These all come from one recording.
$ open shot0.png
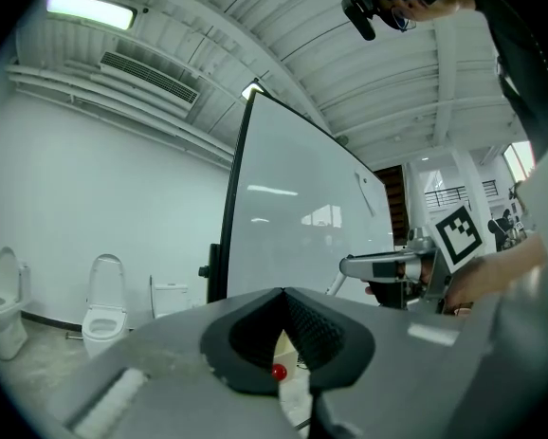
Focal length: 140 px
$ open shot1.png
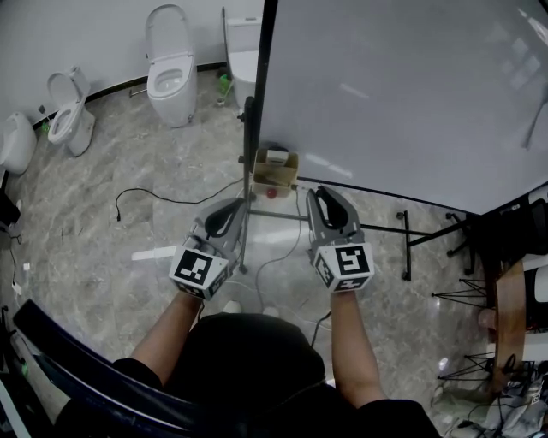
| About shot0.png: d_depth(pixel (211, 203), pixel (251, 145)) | 64.3 in |
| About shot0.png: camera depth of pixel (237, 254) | 12.0 in |
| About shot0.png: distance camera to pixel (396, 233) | 109.8 in |
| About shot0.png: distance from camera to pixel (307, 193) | 17.9 in |
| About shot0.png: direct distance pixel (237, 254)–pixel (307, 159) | 15.7 in |
